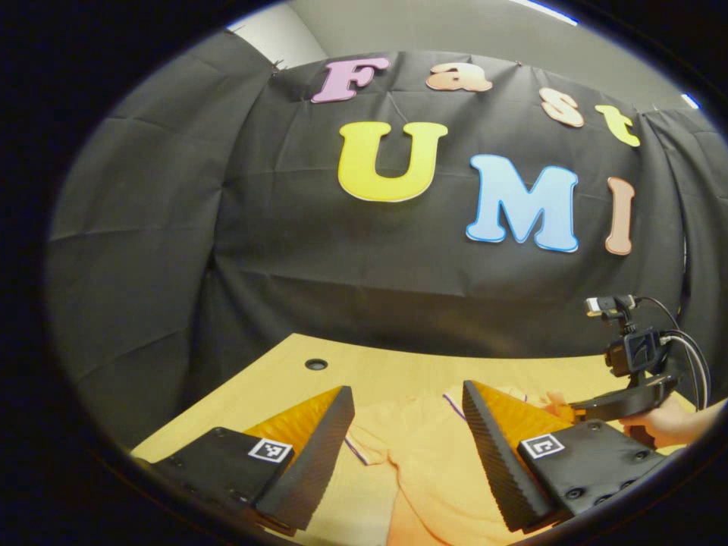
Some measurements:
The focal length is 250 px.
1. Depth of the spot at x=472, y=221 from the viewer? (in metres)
~0.481 metres
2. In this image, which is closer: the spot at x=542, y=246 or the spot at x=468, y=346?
The spot at x=542, y=246
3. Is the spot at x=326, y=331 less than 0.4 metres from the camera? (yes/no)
No
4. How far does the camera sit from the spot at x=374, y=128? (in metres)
~0.499 metres
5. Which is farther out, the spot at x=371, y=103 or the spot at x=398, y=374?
The spot at x=371, y=103
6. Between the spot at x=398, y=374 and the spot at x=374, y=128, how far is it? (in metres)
~0.616 metres
